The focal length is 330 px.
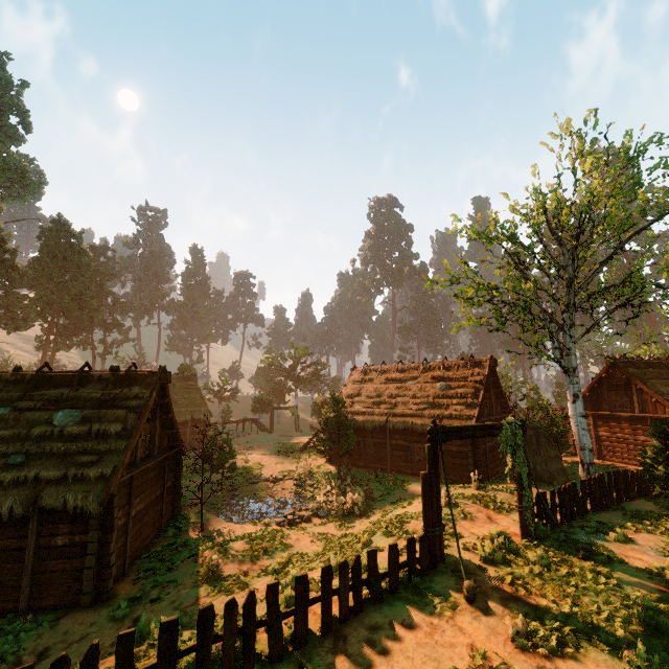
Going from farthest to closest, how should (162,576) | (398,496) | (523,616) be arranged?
(398,496) → (162,576) → (523,616)

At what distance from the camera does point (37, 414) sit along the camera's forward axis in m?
13.3

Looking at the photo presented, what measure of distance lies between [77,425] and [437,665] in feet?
45.9

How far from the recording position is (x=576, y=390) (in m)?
15.4

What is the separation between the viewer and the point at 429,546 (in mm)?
8977

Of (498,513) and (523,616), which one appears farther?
(498,513)

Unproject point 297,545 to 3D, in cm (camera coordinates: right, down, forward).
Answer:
(-162, 922, 1464)

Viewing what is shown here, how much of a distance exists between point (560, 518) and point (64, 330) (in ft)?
214

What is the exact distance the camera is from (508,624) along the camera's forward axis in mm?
6531

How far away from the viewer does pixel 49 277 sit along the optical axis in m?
47.3

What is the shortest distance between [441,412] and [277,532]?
40.2ft

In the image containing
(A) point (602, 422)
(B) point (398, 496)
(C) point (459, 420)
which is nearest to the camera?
(B) point (398, 496)

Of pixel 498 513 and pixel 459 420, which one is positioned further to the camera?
pixel 459 420

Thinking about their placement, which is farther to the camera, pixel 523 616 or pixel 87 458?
pixel 87 458

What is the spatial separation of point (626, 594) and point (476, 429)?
4.54 metres

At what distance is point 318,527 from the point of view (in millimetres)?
17000

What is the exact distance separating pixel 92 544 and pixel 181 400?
84.4 ft

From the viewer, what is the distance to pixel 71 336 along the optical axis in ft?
185

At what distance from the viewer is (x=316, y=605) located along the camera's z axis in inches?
323

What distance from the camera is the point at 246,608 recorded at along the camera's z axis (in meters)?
6.32

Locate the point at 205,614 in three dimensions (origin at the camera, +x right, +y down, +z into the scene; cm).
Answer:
(-229, 496, 594)

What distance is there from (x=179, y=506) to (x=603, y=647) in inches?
741

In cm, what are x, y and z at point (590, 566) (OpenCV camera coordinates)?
(669, 606, 875)
